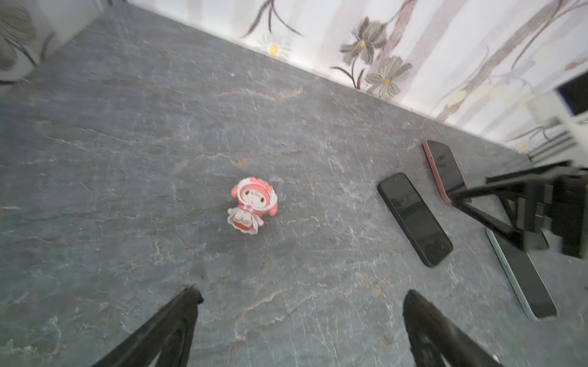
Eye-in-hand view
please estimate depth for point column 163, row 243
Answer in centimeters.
The depth is 22.5 centimeters.
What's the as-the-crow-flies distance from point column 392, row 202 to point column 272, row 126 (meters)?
Around 0.242 meters, point to point.
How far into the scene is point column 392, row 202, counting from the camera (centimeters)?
About 35.6 centimeters from the camera.
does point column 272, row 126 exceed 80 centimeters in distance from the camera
no
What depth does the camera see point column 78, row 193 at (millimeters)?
The depth is 221 millimeters.
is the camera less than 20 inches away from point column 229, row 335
yes
